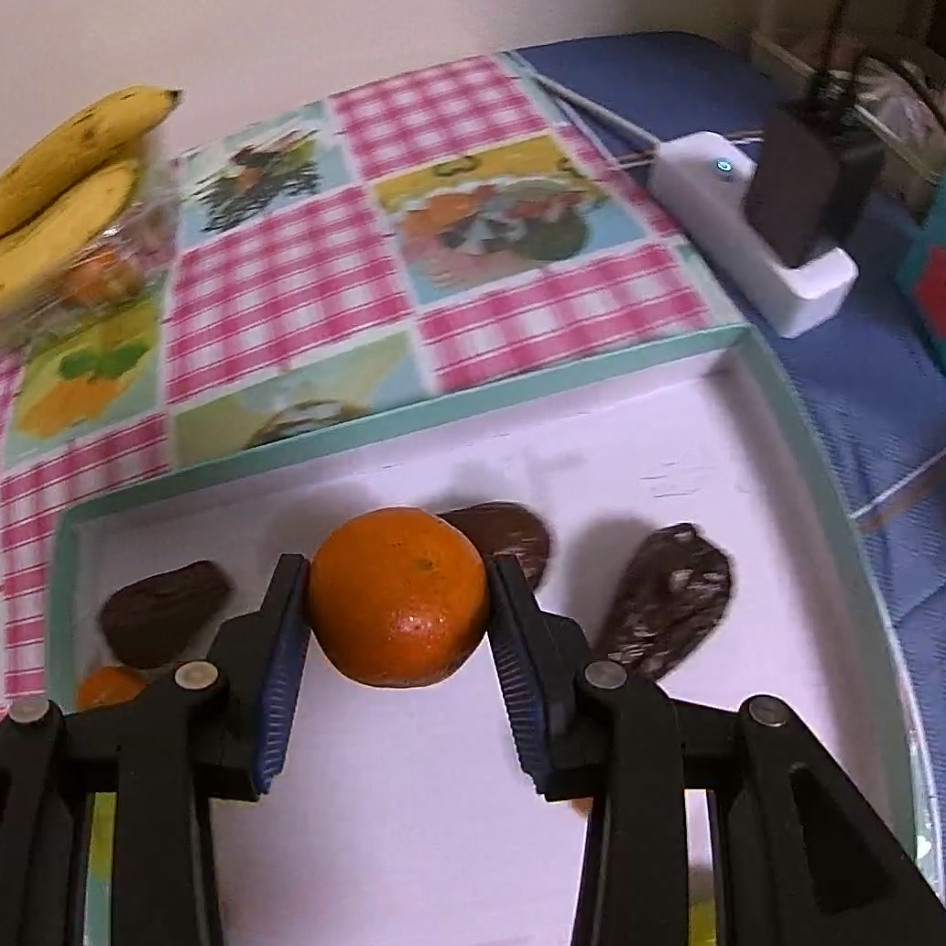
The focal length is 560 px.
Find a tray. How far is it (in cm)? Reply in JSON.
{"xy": [403, 853], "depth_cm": 15.0}
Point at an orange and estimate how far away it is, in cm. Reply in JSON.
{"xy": [397, 583], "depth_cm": 9.6}
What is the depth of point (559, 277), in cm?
23.6
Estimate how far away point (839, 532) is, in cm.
14.4
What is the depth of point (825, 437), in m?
0.182
